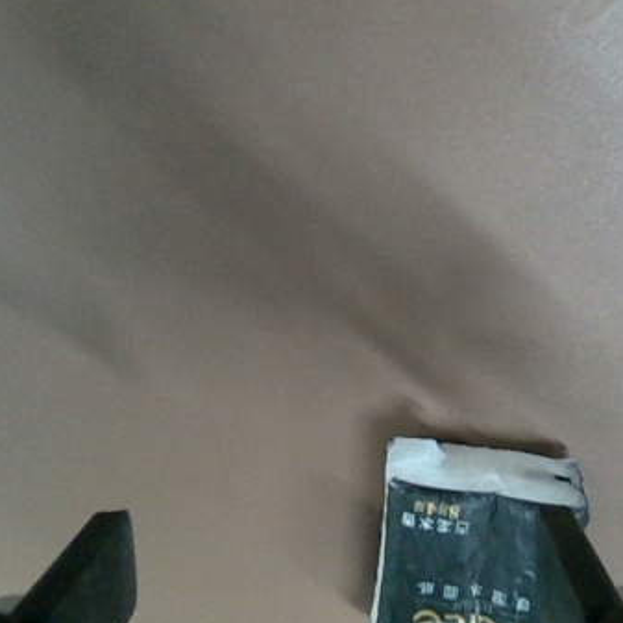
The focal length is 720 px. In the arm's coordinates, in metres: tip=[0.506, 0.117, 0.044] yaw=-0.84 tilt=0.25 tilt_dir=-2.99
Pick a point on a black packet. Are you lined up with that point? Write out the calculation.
Black packet: pixel (477, 612)
Spot straight below the gripper: (364, 418)
Error right in the image ≈ 0.035 m
Error up in the image ≈ -0.041 m
Image right, in the arm's axes = (cos(yaw), sin(yaw)) = (cos(-0.84), sin(-0.84)) = (0.667, -0.745)
Image up, in the arm's axes = (-sin(yaw), cos(yaw)) = (0.745, 0.667)
Move = error right × image right + error up × image up = 0.035 × (0.667, -0.745) + (-0.041) × (0.745, 0.667) = (-0.007, -0.053) m
Target = tip + move = (0.506, 0.117) + (-0.007, -0.053) = (0.499, 0.064) m
Length of the move = √((-0.007)² + (-0.053)²) = 0.053 m
Lined up (within 0.02 m)? 0.053 ≥ 0.02, so no
